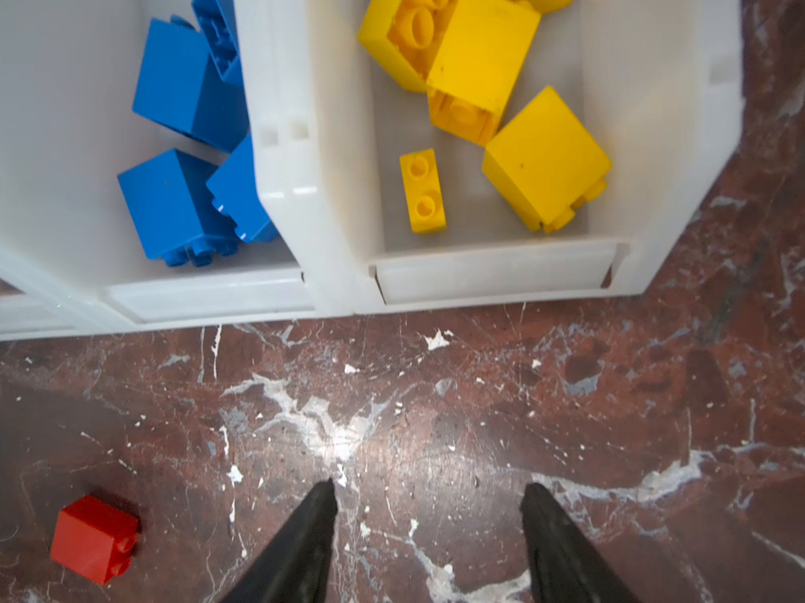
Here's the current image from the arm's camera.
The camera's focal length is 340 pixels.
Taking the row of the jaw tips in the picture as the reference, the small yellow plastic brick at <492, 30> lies above it.
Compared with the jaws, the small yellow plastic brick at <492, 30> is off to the right.
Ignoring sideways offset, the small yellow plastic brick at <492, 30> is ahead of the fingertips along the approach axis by 10.0 cm.
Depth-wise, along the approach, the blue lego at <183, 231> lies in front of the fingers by 9.0 cm.
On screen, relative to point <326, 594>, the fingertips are higher.
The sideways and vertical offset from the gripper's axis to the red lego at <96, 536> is 19.1 cm to the left and 11.7 cm down.
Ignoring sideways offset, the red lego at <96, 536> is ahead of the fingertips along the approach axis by 6.0 cm.
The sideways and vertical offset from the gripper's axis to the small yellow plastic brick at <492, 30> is 2.8 cm to the right and 11.7 cm up.
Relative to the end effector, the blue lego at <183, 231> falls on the left.
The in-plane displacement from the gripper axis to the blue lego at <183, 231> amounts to 10.7 cm to the left and 4.5 cm up.
